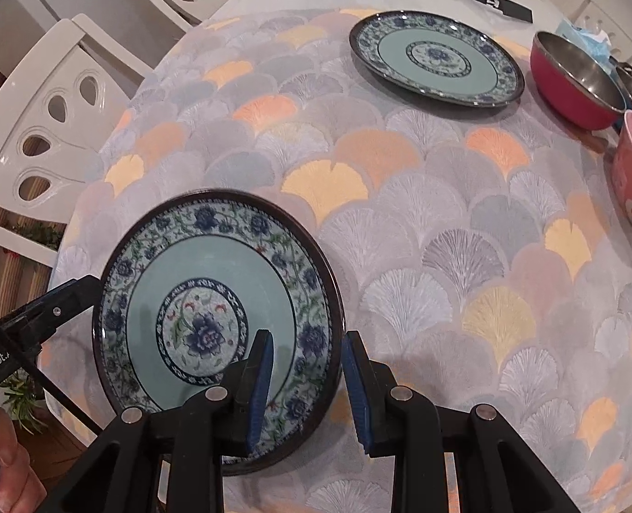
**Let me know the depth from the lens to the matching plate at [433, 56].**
0.212 m.

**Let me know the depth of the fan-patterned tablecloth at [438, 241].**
0.165 m.

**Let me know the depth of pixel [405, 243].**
0.167 m.

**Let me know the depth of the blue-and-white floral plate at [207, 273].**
0.166 m.

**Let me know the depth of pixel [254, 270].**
0.162 m.

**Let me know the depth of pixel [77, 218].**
0.210 m.

